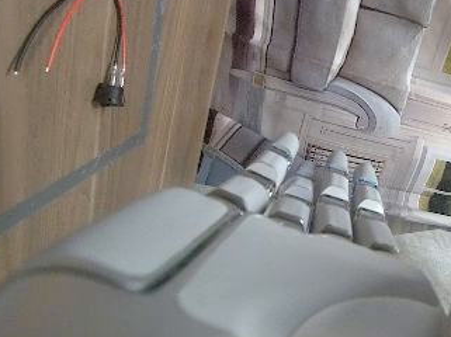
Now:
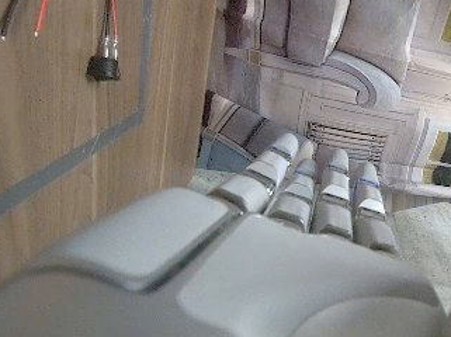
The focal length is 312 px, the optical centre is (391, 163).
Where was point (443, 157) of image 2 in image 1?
[439, 185]
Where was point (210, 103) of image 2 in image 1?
[212, 121]
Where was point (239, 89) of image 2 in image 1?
[242, 109]
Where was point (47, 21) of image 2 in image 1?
[59, 54]
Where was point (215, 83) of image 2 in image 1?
[219, 102]
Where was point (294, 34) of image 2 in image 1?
[299, 59]
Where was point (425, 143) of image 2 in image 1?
[422, 171]
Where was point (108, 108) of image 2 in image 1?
[111, 131]
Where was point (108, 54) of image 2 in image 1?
[115, 82]
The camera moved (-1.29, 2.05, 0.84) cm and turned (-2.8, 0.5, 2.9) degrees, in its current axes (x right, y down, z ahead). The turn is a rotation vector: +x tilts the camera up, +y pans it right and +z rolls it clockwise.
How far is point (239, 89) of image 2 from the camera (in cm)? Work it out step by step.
In image 1: (242, 109)
Lens distortion: small, but non-square pixels can throw off triangulation
Depth ≈ 66.0 cm
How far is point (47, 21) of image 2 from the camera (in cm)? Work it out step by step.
In image 1: (59, 54)
Lens distortion: small, but non-square pixels can throw off triangulation
Depth ≈ 23.9 cm
